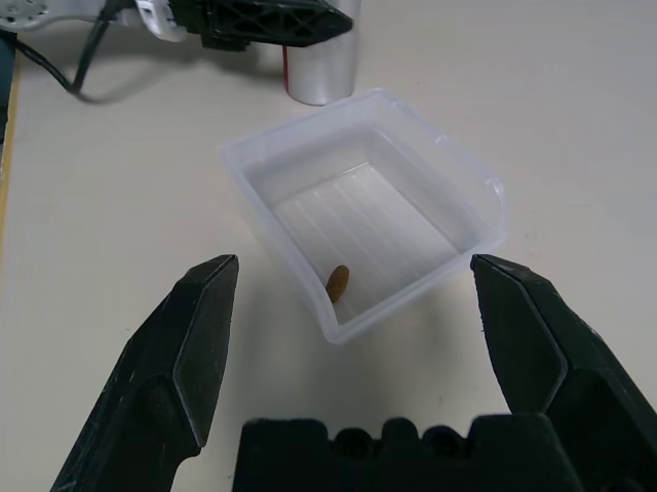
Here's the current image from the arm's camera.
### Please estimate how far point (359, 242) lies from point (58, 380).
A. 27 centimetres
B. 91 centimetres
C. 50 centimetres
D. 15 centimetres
D

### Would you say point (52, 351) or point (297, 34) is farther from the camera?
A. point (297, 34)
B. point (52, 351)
A

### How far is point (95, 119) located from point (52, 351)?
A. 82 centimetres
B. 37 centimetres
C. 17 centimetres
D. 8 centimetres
C

